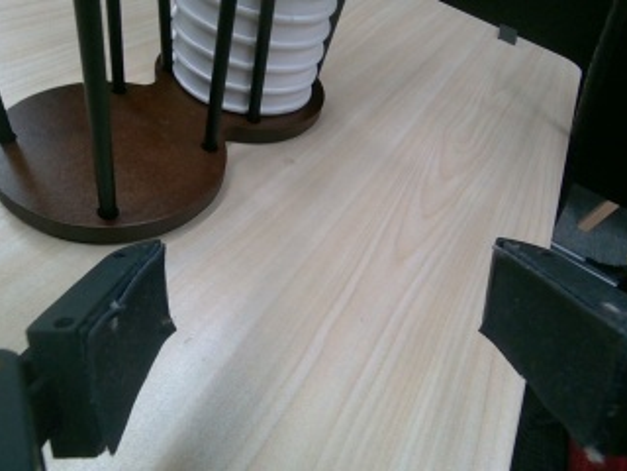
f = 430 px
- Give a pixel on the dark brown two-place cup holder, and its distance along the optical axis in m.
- x=106, y=148, 0.14 meters
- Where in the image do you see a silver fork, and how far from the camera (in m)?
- Can't see any silver fork.
